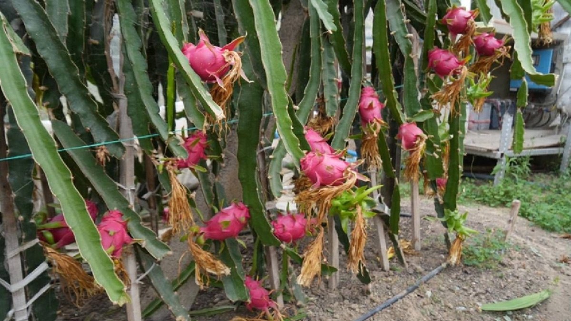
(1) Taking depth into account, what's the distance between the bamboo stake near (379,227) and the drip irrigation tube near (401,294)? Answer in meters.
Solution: 0.21 m
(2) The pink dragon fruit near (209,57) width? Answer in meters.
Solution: 0.10 m
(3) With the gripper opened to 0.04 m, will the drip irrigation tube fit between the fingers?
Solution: yes
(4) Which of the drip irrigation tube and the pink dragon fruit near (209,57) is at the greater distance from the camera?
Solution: the drip irrigation tube
